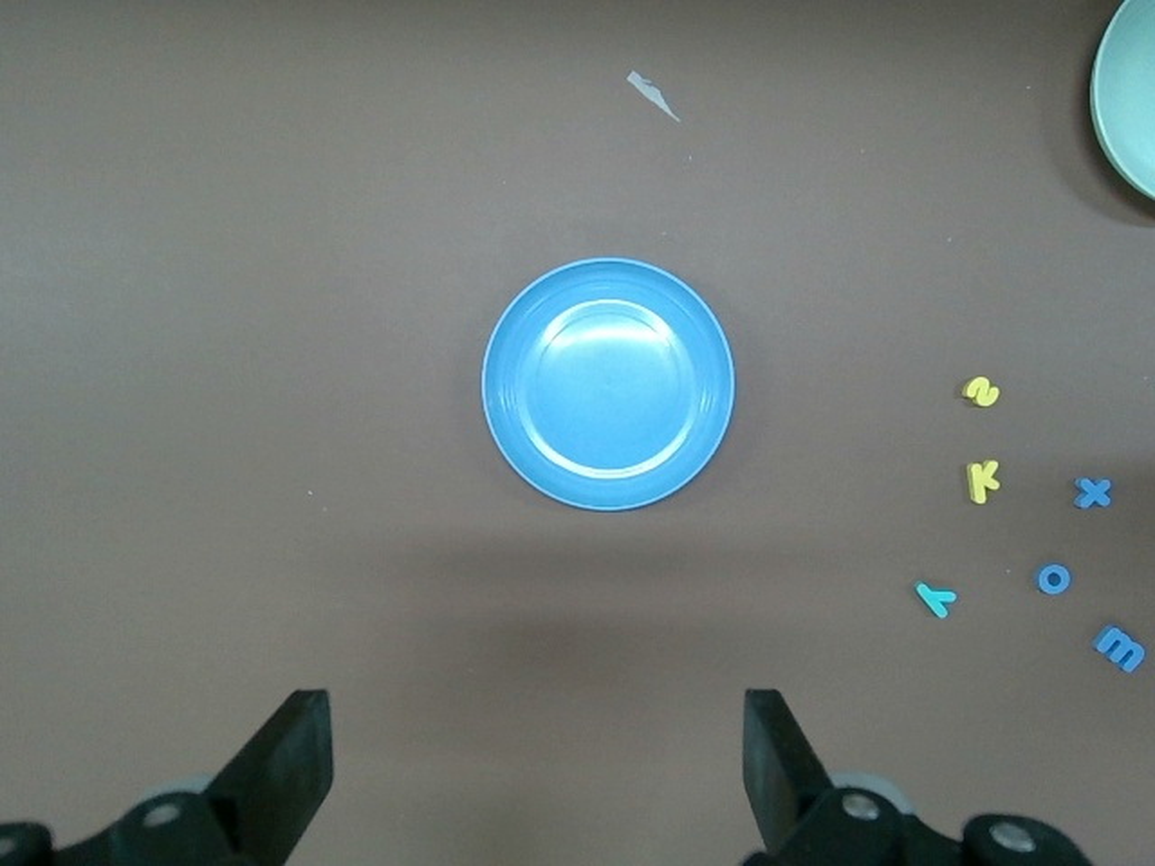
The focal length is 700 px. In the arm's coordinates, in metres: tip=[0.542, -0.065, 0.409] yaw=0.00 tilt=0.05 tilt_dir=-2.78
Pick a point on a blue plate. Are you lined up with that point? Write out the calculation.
Blue plate: pixel (607, 374)
Going straight down, the gripper lands at: (593, 465)
Offset right in the image ≈ 0.013 m
Offset up in the image ≈ 0.073 m
Image right, in the arm's axes = (cos(yaw), sin(yaw)) = (cos(0.00), sin(0.00)) = (1.000, 0.000)
Image up, in the arm's axes = (-sin(yaw), cos(yaw)) = (0.000, 1.000)
Move = offset right · image right + offset up · image up = 0.013 · (1.000, 0.000) + 0.073 · (0.000, 1.000) = (0.013, 0.073) m
Goal = tip + move = (0.542, -0.065) + (0.013, 0.073) = (0.555, 0.008) m
Distance to move = √(0.013² + 0.073²) = 0.074 m
Lined up (within 0.02 m)? 0.074 ≥ 0.02, so no
